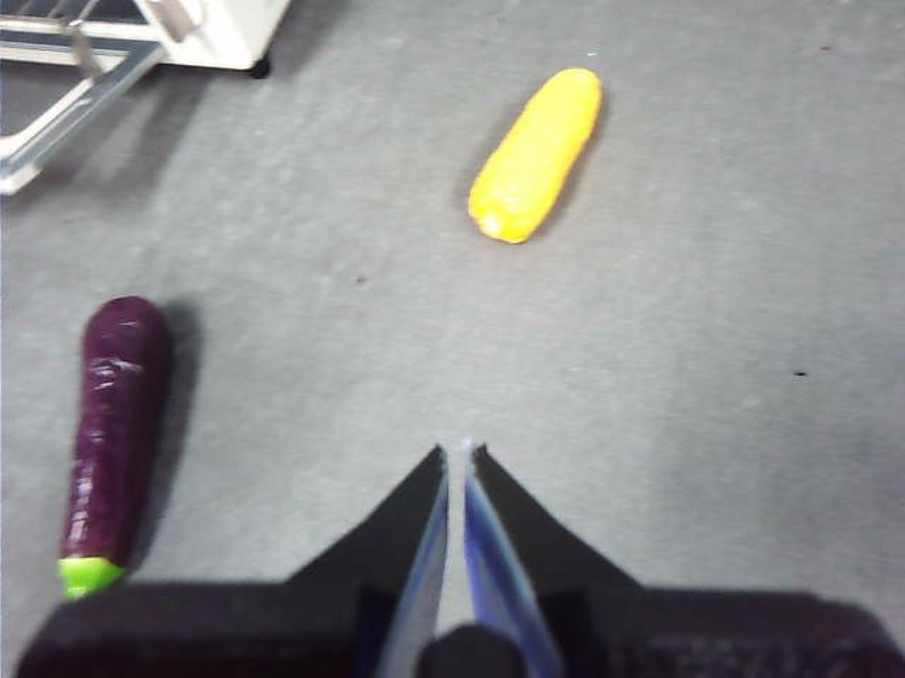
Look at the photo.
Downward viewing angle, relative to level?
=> 63°
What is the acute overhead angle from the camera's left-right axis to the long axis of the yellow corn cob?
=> 59°
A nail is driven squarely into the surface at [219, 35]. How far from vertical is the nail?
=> 87°
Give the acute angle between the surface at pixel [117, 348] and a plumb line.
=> 71°
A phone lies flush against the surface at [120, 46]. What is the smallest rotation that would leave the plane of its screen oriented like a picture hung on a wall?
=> 89°
